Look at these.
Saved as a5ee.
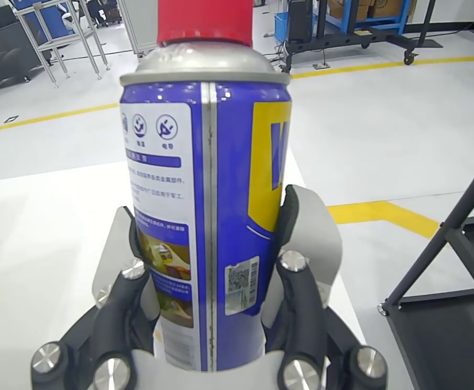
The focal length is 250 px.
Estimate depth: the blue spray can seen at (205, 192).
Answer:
Approx. 8.1 centimeters.
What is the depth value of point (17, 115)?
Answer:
Approx. 224.8 centimeters.
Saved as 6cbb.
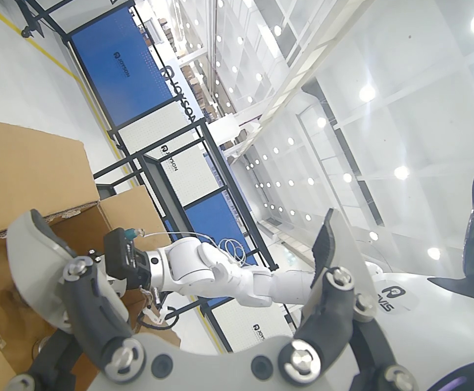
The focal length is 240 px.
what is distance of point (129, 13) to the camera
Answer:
Approx. 295.7 centimeters.
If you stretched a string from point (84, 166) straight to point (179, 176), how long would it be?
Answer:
Approx. 288.2 centimeters.
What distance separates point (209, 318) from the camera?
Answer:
Approx. 316.9 centimeters.
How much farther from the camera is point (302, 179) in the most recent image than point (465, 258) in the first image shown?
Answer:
685.1 centimeters.
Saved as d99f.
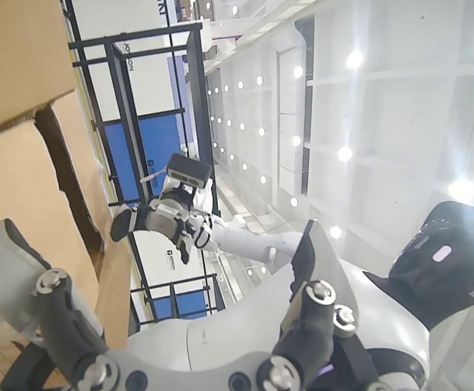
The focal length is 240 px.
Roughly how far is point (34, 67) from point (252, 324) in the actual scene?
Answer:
Approx. 54.0 centimeters.
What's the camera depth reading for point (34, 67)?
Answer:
Approx. 19.2 centimeters.
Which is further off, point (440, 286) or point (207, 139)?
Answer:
Point (207, 139).
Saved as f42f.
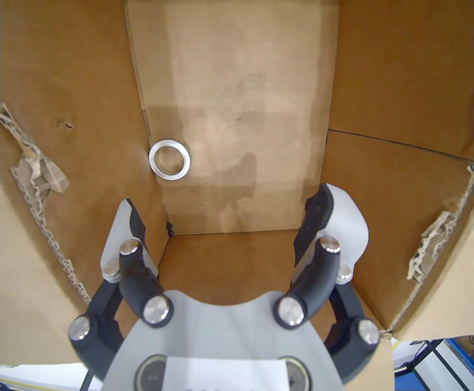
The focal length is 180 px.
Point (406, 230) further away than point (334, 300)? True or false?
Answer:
True.
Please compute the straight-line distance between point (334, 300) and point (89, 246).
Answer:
Approx. 14.2 centimeters.
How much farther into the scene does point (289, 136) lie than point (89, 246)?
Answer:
Approx. 10.2 centimeters.
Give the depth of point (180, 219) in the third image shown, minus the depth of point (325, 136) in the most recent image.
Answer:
18.2 centimeters.
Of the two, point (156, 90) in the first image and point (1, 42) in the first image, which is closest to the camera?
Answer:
Point (156, 90) in the first image.
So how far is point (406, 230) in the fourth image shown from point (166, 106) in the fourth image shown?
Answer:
Approx. 24.8 centimeters.
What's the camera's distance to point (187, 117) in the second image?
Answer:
Approx. 341.0 centimeters.
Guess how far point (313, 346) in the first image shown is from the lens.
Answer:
Approx. 6.2 centimeters.
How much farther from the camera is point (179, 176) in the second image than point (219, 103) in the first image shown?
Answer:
316.3 centimeters.
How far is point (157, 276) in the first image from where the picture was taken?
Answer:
Approx. 9.6 centimeters.
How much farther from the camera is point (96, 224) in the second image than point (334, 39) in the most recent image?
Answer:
26.7 centimeters.
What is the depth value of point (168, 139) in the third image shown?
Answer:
Approx. 304.1 centimeters.
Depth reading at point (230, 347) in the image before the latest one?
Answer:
Approx. 47.6 centimeters.
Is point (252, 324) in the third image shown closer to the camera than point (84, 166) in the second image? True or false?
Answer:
False.
